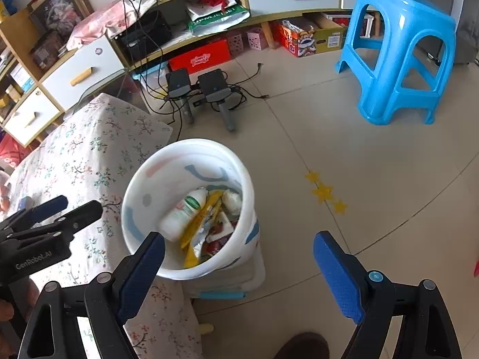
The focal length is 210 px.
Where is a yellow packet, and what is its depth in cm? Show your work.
Position in the image: (214, 196)
Edge pixels: (180, 245), (219, 190)
Span in pixels = √((219 - 180)² + (245 - 190)²) = 67 px
Physical span ≈ 11.9 cm
Distance from the camera = focal length × physical span / span in pixels = 210 × 11.9 / 67 = 37.3 cm
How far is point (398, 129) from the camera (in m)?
0.590
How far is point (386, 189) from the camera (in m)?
0.510
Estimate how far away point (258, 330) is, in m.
0.411
